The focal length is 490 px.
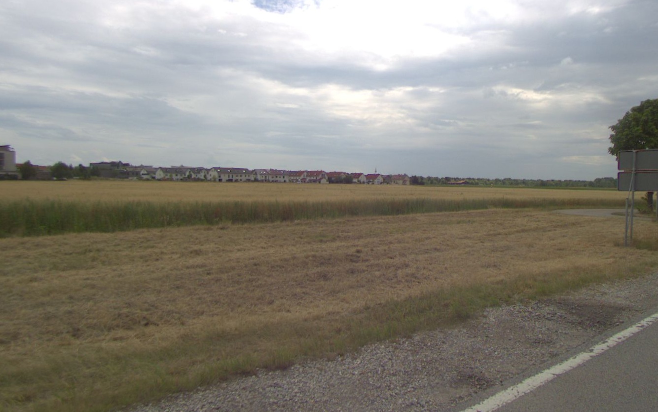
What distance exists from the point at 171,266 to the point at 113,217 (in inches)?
328

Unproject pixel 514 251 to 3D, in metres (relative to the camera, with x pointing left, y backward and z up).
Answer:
(-4.96, -12.77, -1.16)

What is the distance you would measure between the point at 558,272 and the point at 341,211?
16.6 meters

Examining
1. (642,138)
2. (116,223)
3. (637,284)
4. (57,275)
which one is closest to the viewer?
(637,284)

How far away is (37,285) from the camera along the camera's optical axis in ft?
26.3

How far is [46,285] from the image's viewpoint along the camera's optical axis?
7651 millimetres

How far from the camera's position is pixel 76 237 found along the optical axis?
44.8 ft

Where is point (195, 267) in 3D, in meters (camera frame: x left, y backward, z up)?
(2.63, -9.94, -1.16)

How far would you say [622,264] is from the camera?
33.2 feet

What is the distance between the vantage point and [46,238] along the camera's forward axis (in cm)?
1357

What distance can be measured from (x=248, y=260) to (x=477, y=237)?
8.26 m

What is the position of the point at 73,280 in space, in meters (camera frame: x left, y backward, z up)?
(4.24, -8.55, -1.20)

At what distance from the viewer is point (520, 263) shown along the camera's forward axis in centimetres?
1045

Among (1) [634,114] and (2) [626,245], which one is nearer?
(2) [626,245]

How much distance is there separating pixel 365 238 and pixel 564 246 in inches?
232

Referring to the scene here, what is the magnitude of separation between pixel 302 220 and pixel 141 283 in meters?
12.7

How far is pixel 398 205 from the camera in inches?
1157

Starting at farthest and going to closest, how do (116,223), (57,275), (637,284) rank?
1. (116,223)
2. (57,275)
3. (637,284)

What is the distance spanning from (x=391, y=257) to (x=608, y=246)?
723 centimetres

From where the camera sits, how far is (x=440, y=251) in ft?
41.8

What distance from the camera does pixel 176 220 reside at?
60.7 feet

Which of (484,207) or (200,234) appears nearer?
(200,234)

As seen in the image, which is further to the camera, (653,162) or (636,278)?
(653,162)
